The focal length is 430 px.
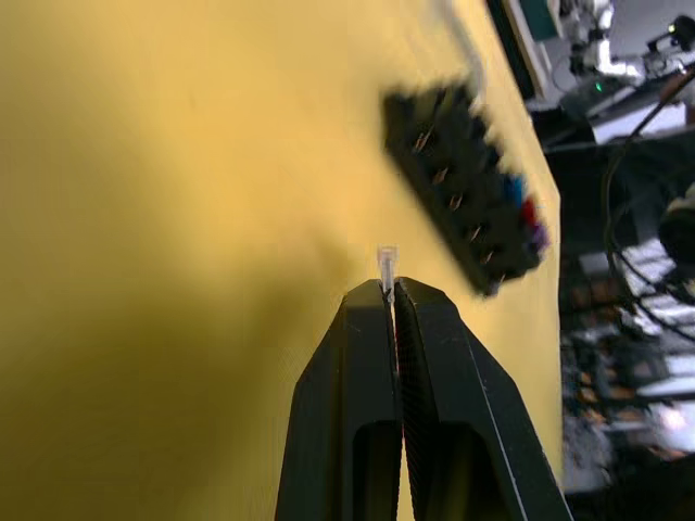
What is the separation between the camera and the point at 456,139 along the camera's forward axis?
0.17 meters

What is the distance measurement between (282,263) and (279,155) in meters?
0.03

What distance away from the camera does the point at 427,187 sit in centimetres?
18.1

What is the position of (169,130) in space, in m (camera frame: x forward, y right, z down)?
(0.089, -0.037, -0.027)

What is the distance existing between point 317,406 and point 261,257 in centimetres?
4.4

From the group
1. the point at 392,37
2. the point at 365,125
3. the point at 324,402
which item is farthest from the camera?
the point at 392,37

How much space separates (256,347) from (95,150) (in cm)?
4.8

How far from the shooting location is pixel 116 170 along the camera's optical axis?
76mm

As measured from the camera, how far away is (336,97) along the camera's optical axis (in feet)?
0.51

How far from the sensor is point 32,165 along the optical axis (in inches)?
2.56

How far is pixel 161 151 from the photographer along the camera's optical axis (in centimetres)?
8.6

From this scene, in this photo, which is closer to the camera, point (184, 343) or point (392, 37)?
point (184, 343)

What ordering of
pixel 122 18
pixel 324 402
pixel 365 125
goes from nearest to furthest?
pixel 324 402, pixel 122 18, pixel 365 125

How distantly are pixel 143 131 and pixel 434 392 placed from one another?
7.2cm

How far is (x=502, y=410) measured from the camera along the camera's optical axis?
6.2 cm

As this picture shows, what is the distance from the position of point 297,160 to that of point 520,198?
109mm

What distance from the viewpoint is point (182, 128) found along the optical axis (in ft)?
0.30

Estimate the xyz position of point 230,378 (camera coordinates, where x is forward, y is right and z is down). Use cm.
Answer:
(8.1, -2.2, 2.3)

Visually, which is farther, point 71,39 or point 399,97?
point 399,97

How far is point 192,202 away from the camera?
0.09 meters

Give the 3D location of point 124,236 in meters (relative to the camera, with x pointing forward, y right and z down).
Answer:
(0.073, -0.038, -0.004)

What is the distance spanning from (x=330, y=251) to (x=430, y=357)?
0.06 metres

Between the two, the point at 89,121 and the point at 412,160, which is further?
the point at 412,160
